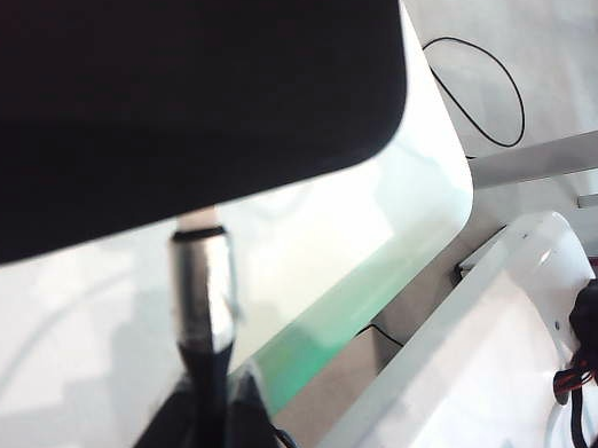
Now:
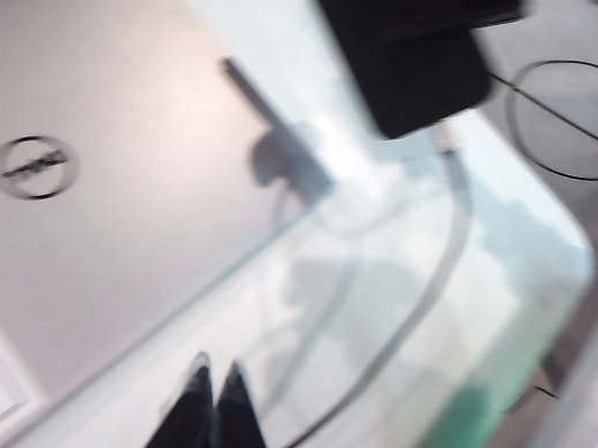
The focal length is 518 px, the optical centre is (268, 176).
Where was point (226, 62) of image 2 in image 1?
out of view
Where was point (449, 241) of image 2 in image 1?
hidden
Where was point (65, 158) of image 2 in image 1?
out of view
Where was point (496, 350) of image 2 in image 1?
[368, 276]
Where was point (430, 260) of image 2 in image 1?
hidden
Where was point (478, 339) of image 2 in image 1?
[353, 261]
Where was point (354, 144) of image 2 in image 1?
hidden
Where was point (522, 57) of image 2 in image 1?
[433, 27]
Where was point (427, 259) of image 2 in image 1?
hidden
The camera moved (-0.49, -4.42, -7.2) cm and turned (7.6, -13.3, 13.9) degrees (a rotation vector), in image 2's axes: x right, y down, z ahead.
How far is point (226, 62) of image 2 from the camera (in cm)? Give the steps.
Match in image 1: out of view, so can't triangulate
Depth ≈ 38.0 cm
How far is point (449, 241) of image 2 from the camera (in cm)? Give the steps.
Match in image 1: hidden, so can't triangulate
Depth ≈ 40.9 cm
